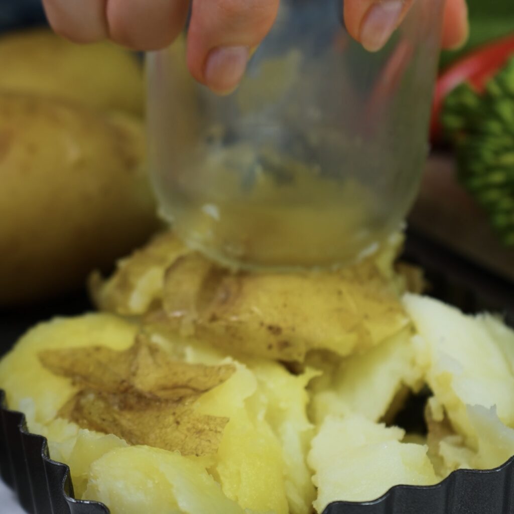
The camera is separated from the potato piece seen at (278, 308) by 0.264 metres.
The estimated depth of point (213, 280) from the camera is 0.278 metres.
In this image, the depth of point (241, 287) is roughly 0.272 metres.
The distance from the camera to point (75, 406) is 0.251 metres.
Looking through the camera, point (305, 26) is about 0.276 metres away.
A string stretched from point (75, 406) to the potato piece seen at (278, 308) would measure 0.054 metres.
